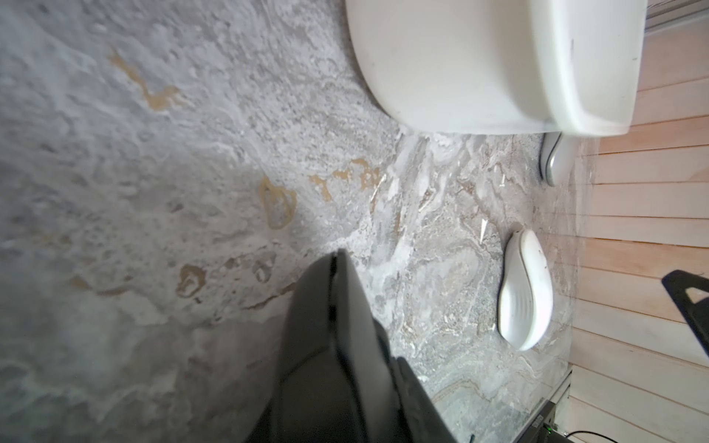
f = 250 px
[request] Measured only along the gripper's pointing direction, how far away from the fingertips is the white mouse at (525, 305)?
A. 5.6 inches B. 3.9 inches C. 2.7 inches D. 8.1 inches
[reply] B
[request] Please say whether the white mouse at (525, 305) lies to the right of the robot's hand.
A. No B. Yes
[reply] B
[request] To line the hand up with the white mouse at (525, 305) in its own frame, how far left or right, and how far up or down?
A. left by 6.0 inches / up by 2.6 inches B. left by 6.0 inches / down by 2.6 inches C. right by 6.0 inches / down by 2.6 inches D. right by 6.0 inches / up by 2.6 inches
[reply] C
